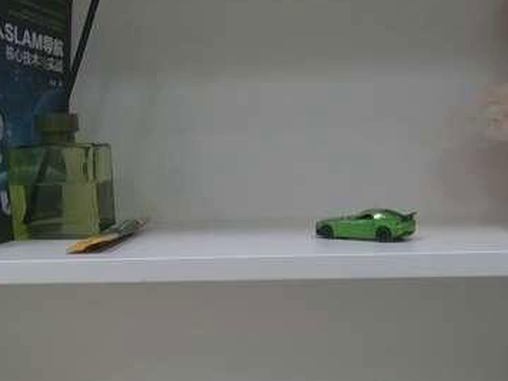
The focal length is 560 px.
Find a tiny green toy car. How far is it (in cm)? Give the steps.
Pixel: (377, 223)
Endpoints: (317, 225), (415, 225)
Size in the image = 415 - 317 = 98 px
True size: about 7.9 cm
Distance = focal length * true size / size in the image = 560 * 7.9 / 98 = 45.1 cm
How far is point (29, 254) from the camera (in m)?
0.454
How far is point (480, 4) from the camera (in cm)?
57.6
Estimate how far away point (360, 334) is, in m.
0.659
